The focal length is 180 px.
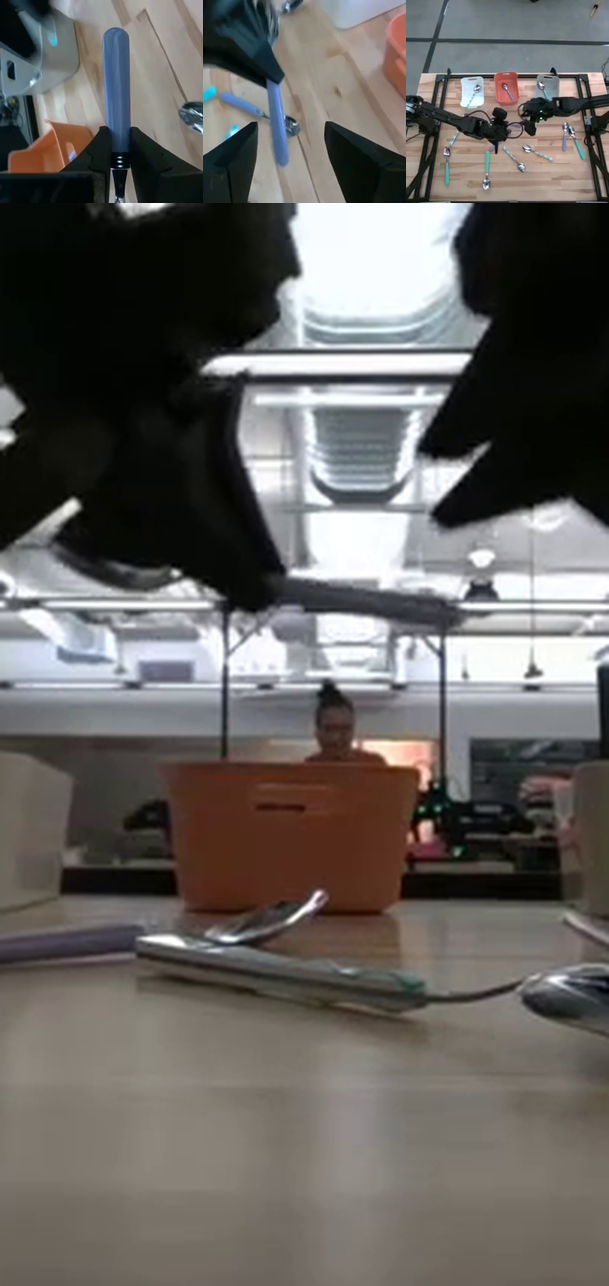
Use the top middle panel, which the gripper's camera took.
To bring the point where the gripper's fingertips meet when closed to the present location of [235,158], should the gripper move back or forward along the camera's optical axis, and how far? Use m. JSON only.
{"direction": "back", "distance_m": 0.049}

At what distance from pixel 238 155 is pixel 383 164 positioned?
0.163 feet

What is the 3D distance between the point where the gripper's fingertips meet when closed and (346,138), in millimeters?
33

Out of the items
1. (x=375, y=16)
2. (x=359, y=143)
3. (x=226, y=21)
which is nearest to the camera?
(x=359, y=143)

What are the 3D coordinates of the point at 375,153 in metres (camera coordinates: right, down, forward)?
(0.027, 0.020, 0.073)

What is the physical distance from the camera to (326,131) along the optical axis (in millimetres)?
106

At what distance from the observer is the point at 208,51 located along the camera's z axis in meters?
0.144

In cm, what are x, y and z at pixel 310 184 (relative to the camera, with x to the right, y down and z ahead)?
(0.8, 11.2, 25.1)

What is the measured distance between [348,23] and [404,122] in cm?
19.0

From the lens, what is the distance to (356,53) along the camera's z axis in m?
0.329

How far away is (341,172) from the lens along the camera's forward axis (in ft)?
0.294

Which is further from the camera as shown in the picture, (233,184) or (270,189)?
(270,189)

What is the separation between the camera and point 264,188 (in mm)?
253

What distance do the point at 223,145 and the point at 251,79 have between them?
0.332 feet

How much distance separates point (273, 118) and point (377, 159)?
9.4 centimetres

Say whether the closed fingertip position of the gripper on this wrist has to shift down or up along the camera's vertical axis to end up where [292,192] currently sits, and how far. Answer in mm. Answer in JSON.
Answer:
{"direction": "down", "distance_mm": 106}

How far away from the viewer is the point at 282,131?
0.477 feet

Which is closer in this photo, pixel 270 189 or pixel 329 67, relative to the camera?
pixel 270 189

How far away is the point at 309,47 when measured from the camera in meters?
0.346

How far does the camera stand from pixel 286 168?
262 millimetres

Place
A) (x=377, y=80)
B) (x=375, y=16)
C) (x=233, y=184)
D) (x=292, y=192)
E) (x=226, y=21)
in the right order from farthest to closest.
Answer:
(x=375, y=16)
(x=377, y=80)
(x=292, y=192)
(x=226, y=21)
(x=233, y=184)

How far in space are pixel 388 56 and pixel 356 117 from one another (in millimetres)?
94

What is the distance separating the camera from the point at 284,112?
297mm

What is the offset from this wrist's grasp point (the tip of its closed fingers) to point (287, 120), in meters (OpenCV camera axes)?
(-0.021, 0.012, 0.167)

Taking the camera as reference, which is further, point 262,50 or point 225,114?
point 225,114

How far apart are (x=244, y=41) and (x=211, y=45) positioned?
0.080 ft

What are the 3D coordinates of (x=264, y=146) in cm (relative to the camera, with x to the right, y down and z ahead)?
(-6.2, 6.9, 27.8)
